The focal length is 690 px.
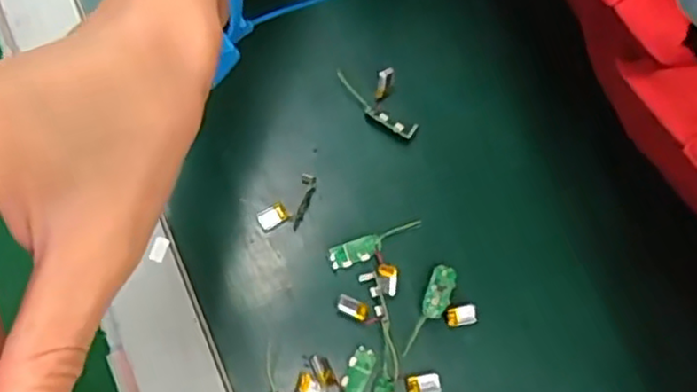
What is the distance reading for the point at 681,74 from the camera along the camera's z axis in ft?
0.809

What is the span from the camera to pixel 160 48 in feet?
0.606

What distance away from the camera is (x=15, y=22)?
37.1 centimetres

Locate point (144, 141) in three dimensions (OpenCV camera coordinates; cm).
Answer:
(-5.1, -1.4, 16.8)

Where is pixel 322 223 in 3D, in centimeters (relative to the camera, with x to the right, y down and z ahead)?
(-1.4, 1.4, 35.9)

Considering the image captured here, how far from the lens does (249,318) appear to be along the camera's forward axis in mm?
345

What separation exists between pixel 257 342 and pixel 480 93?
17.7 centimetres

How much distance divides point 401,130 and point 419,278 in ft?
0.263

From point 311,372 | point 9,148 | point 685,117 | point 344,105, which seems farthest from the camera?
point 344,105

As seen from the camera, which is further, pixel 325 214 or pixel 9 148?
pixel 325 214

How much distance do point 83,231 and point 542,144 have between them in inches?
10.69

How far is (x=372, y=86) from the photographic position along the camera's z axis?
14.98 inches

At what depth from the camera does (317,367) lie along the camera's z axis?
0.335 meters

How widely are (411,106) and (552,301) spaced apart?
12.6 cm

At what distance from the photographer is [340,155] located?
37.0 centimetres

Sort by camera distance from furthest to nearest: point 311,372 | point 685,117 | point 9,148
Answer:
point 311,372 > point 685,117 > point 9,148

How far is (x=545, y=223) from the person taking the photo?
366mm

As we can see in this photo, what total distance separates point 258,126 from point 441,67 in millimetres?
106

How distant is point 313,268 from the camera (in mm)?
353

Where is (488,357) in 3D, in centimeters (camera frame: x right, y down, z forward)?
(7.0, 8.1, 35.0)

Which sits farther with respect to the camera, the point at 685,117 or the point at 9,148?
the point at 685,117

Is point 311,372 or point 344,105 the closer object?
point 311,372

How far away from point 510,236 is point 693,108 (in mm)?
141
